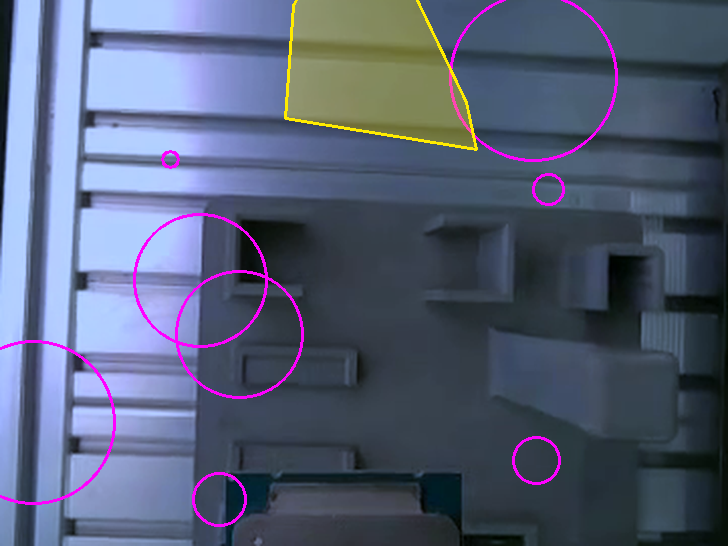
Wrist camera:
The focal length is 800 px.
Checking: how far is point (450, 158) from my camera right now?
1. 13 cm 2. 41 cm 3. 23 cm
2
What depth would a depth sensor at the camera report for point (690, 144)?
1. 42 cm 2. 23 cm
1
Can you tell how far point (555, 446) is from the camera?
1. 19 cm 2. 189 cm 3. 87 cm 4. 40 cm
4
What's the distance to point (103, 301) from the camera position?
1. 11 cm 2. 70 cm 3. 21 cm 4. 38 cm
4
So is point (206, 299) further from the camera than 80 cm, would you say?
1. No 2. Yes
1
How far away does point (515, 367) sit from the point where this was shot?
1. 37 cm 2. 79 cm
1
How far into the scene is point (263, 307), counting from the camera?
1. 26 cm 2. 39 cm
2
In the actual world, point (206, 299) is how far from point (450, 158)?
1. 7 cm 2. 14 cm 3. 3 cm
2
